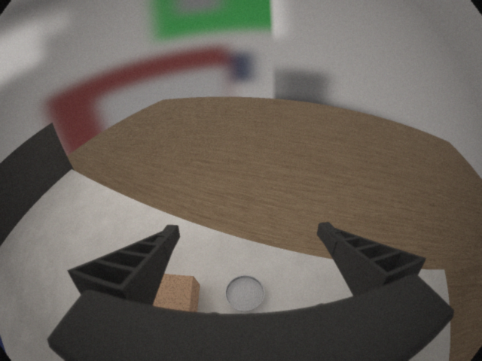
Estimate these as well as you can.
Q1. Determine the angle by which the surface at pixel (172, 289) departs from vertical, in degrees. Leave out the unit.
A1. 90

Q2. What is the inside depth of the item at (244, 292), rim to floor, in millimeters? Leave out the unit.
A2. 9

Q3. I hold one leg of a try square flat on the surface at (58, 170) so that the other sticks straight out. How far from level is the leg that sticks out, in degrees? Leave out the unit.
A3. 0

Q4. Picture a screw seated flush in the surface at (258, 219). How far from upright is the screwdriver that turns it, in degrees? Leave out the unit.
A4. 0

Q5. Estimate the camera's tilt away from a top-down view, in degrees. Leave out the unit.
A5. 51

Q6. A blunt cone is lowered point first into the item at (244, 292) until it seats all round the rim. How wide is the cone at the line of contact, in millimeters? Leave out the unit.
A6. 61

